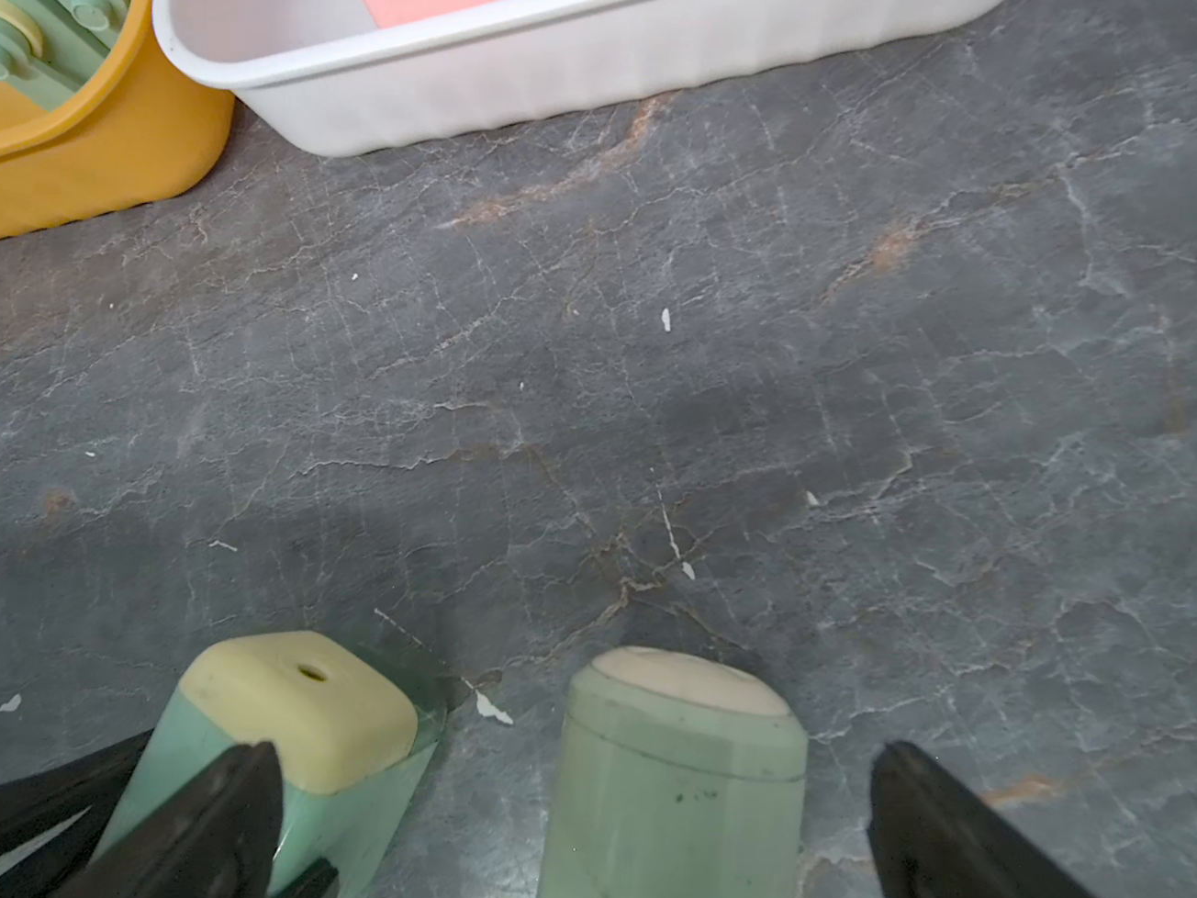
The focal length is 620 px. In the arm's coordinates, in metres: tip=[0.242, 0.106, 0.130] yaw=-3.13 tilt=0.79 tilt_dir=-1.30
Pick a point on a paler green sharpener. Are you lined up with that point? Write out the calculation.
Paler green sharpener: pixel (662, 828)
Where the gripper would land if it went straight down: (616, 736)
Error right in the picture ≈ 0.010 m
Error up in the picture ≈ -0.015 m
Picture right, in the arm's axes = (cos(yaw), sin(yaw)) = (cos(-3.13), sin(-3.13)) = (-1.000, -0.012)
Picture up, in the arm's axes = (-sin(yaw), cos(yaw)) = (0.012, -1.000)
Move = error right · picture right + error up · picture up = 0.010 · (-1.000, -0.012) + (-0.015) · (0.012, -1.000) = (-0.010, 0.015) m
Target = tip + move = (0.242, 0.106) + (-0.010, 0.015) = (0.232, 0.121) m
Length of the move = √((-0.010)² + 0.015²) = 0.018 m
Lined up (within 0.02 m)? 0.018 < 0.02, so yes
